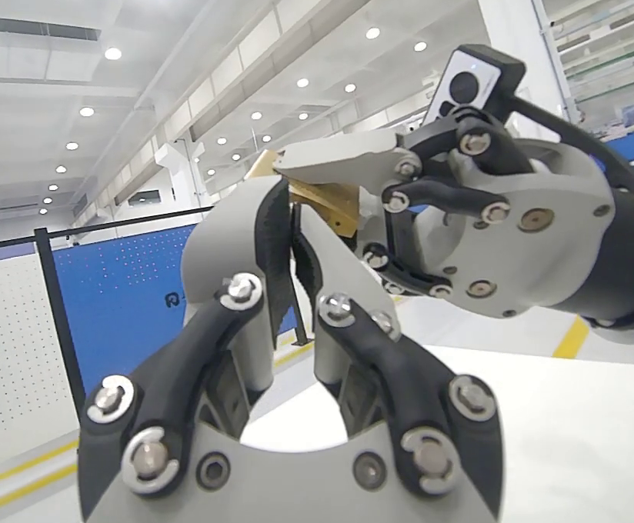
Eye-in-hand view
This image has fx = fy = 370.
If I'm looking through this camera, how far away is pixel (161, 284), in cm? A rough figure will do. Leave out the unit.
220
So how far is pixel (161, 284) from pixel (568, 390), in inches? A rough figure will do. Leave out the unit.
84
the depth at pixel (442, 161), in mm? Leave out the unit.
130
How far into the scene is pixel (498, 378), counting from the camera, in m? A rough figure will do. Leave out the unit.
0.53
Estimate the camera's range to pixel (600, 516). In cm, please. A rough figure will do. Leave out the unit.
30
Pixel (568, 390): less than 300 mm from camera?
no
